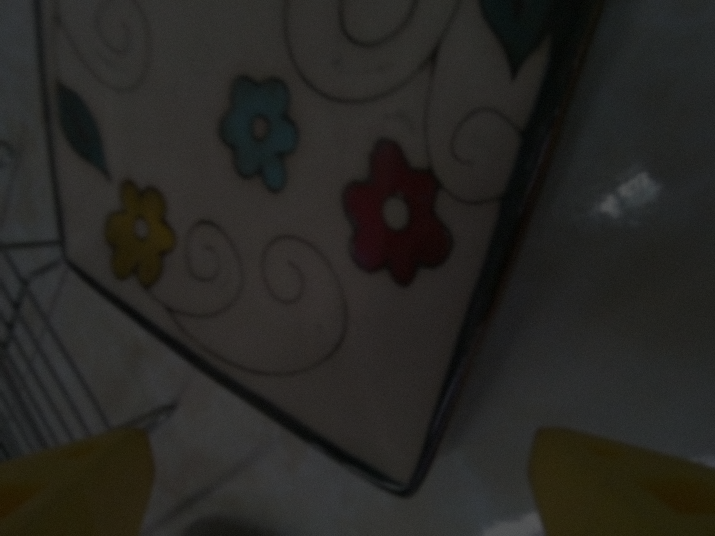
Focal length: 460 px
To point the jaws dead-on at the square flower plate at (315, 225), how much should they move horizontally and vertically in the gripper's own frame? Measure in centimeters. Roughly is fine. left by 1, up by 2
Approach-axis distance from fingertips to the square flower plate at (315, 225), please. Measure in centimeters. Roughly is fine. 7
